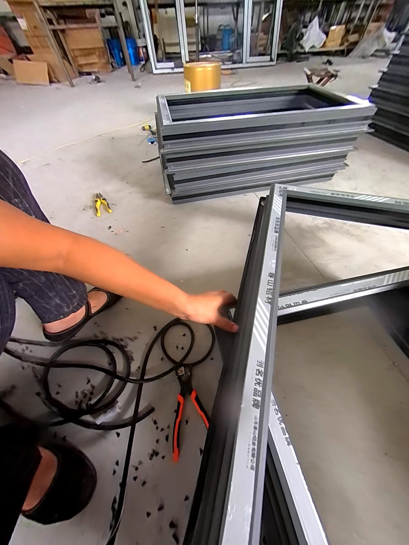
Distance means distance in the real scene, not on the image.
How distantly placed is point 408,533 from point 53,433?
0.723 metres

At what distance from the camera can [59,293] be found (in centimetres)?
39.9

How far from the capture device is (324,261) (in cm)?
65.8

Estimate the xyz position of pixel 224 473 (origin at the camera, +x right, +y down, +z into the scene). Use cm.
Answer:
(2.3, 23.6, 20.7)

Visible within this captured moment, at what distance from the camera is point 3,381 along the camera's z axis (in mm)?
465

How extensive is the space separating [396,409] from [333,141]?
97.1 cm

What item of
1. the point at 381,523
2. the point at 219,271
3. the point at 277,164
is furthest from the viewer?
the point at 277,164

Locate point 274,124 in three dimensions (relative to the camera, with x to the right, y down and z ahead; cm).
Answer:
(27.3, -58.1, 69.3)

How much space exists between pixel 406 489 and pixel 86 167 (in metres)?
1.720

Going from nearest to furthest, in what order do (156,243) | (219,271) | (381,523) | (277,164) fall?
(381,523) < (219,271) < (156,243) < (277,164)

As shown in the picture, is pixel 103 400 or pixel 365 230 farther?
pixel 365 230

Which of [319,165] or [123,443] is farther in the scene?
[319,165]

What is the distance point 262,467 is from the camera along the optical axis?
20.7 centimetres

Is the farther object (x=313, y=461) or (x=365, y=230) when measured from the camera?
(x=365, y=230)

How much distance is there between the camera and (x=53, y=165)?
1.138 meters

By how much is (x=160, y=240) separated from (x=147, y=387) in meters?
0.519

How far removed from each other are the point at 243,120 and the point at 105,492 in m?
1.116

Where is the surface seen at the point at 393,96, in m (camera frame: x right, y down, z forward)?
(1.320, -1.233, 1.233)

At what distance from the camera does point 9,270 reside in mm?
298

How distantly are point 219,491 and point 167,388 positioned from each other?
0.277m

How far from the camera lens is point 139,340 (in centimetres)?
51.8

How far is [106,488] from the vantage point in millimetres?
353

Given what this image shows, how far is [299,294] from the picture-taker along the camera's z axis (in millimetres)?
409
